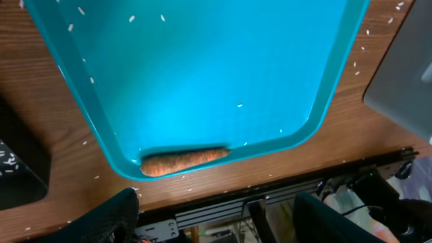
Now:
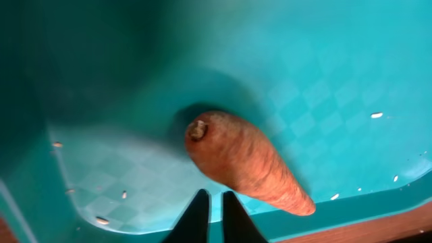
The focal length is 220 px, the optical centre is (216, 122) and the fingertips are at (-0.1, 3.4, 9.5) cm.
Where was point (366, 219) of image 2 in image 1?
[267, 152]
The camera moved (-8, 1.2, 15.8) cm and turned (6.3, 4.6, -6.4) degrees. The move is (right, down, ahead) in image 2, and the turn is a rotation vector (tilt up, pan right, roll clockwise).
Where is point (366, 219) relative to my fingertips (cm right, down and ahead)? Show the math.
In image 1: (267, 152)
Lens distortion: small
Without the rotation = (267, 152) rotated by (-6.3, -4.6, 6.4) degrees = (245, 181)
Shift in x = 245 − 366 = -121 px
Pixels from centre = 245 − 216 = 29 px
Depth = (focal length × move right − pixels from centre × move ahead) ÷ shift = (220 × (-8) − 29 × 15.8) ÷ (-121) = (-1760 − 458.2) ÷ (-121) = -2218.2 ÷ (-121) = 18.3 cm
Right of the camera ≈ 12.6 cm
Down from the camera ≈ 8.2 cm
From the fingertips = (right, down, depth) − fingertips = (12.6, 8.2, 18.3) − (-0.1, 3.4, 9.5) = (12.7, 4.8, 8.8) cm
Would closing now pinch that exact spot? no
